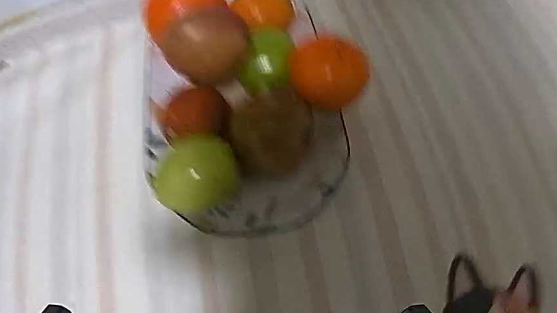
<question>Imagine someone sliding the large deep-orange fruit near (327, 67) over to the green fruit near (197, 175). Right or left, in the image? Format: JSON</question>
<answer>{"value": "left"}</answer>
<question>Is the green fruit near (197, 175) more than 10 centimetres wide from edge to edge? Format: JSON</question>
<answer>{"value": false}</answer>
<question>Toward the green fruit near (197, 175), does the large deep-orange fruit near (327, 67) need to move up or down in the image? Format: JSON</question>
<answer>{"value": "down"}</answer>
